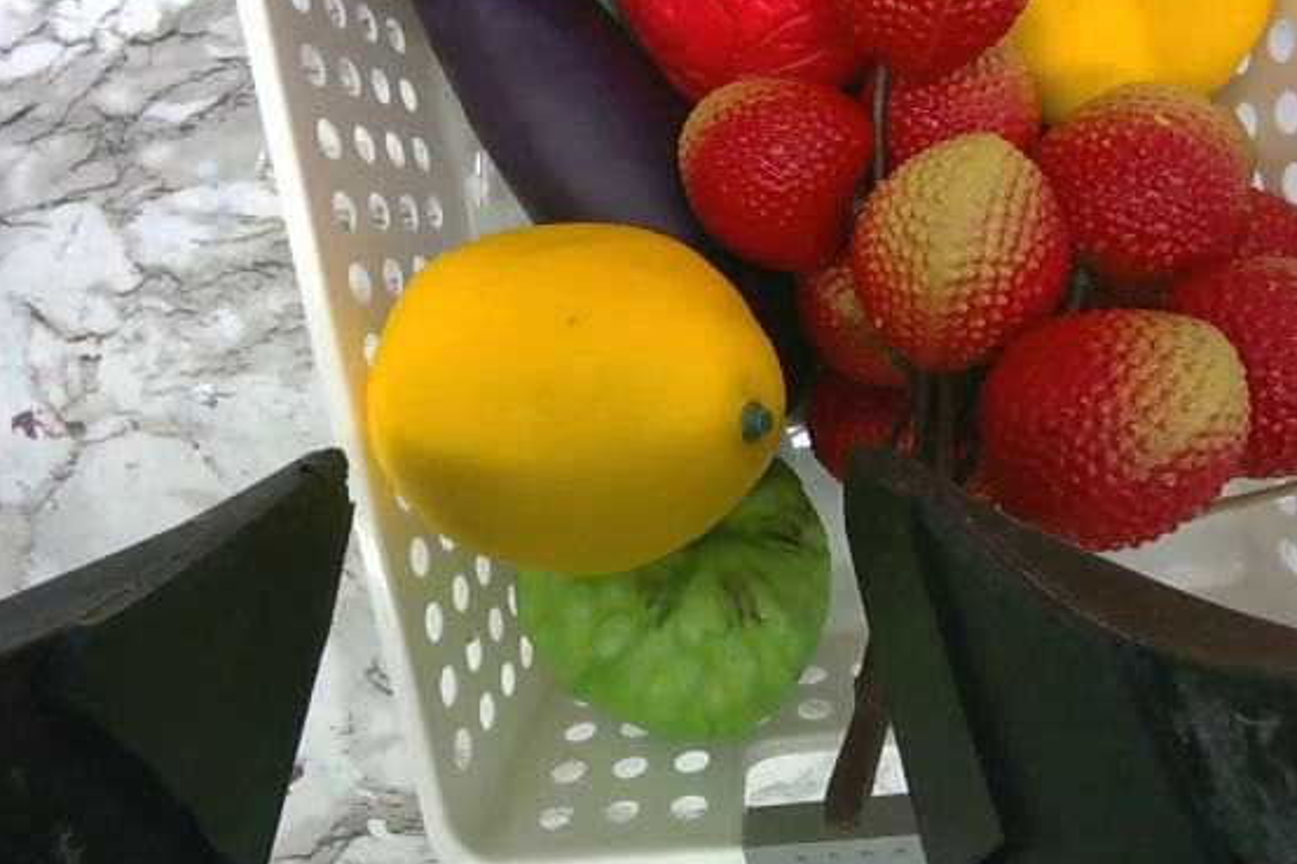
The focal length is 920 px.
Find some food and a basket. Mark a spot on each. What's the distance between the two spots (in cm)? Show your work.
Food: at (689, 645), depth ≈ 18.6 cm
Basket: at (553, 804), depth ≈ 20.3 cm
Offset in the image plane ≈ 5.1 cm
Depth offset = 20.3 - 18.6 = 1.7 cm
Total distance = √(offset in the image plane² + depth offset²) = √(5.1² + 1.7²) = 5.4 cm
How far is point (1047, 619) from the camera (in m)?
0.08
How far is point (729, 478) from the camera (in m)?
0.15
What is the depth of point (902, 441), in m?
0.20
